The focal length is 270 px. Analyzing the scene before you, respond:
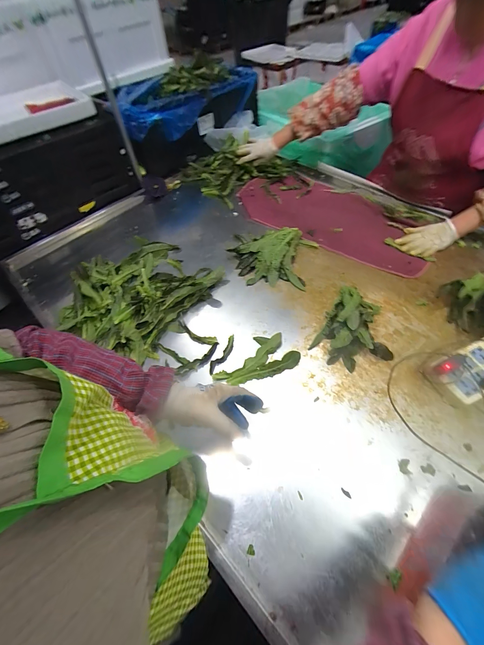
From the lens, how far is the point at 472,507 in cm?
45.6

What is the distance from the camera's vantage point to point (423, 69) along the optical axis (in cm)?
70.3

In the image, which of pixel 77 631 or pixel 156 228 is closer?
pixel 77 631

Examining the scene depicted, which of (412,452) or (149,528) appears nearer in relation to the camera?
(149,528)

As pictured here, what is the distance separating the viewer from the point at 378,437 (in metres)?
0.52

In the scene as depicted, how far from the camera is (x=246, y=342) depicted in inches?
25.40

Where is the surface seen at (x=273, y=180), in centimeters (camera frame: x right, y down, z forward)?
(11.7, -53.7, 100.7)

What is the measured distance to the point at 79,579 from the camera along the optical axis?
168 millimetres

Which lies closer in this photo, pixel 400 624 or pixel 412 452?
pixel 400 624

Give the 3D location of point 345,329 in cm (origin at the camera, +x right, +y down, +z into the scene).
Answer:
(23.4, 1.6, 60.6)

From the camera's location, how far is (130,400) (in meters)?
0.37

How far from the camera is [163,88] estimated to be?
968 mm

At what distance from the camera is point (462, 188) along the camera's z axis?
801 millimetres

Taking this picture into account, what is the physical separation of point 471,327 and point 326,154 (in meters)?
0.83

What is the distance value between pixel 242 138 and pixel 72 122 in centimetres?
56.6

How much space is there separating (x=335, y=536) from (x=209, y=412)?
1.016 feet

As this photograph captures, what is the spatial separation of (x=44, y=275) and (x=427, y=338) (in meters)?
1.07

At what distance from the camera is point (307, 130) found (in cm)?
86.4

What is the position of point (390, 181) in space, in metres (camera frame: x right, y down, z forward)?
(0.503, -0.480, 0.905)

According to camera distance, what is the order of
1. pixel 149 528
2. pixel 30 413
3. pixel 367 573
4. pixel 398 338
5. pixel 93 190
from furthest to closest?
pixel 93 190 → pixel 398 338 → pixel 367 573 → pixel 149 528 → pixel 30 413

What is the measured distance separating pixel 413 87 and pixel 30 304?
1.20 metres

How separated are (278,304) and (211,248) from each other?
29.3 centimetres

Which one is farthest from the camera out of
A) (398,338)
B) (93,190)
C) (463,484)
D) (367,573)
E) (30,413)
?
(93,190)
